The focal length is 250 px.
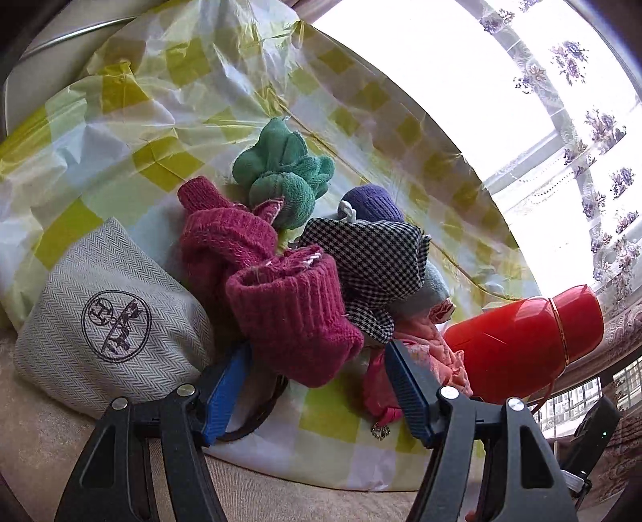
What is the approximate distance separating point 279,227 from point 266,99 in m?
0.25

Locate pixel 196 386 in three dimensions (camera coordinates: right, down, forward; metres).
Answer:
(-0.044, 0.040, 0.077)

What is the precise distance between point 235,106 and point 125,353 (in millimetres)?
315

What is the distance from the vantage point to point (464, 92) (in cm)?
40.6

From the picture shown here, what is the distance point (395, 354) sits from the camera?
0.10 metres

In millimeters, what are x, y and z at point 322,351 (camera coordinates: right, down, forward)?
(3, 34, 110)

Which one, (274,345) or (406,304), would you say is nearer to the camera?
(274,345)

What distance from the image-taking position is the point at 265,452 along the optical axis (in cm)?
12.4

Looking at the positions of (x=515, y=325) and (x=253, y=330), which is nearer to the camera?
(x=253, y=330)

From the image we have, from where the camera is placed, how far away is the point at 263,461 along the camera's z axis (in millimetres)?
120

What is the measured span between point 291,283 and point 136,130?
20.4 cm

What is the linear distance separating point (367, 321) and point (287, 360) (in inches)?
2.82

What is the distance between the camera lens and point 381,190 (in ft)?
0.86

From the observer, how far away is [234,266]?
0.438 ft

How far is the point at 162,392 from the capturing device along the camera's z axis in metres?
0.08

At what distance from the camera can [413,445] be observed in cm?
19.4

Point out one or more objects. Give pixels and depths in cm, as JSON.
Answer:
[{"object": "checkered cloth", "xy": [372, 261], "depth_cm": 15.6}, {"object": "magenta knit sock", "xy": [288, 317], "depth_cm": 10.4}]
